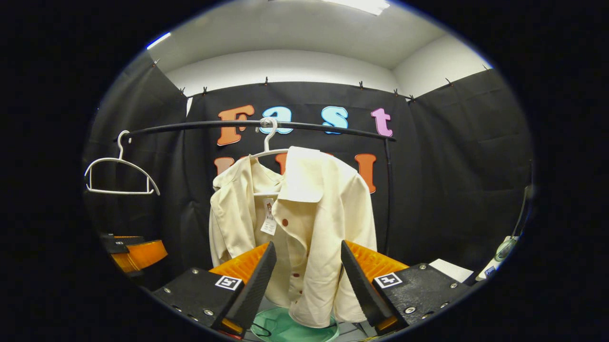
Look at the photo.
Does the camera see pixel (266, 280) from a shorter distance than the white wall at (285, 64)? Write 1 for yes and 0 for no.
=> 1
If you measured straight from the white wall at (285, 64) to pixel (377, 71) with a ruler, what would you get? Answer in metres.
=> approximately 1.362 metres
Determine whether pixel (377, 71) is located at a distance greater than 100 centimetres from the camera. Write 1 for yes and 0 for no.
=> 1
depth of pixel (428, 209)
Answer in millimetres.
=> approximately 974 millimetres
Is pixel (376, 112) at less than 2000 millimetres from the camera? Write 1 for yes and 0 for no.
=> 1
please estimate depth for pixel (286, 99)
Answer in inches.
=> approximately 40.0 inches
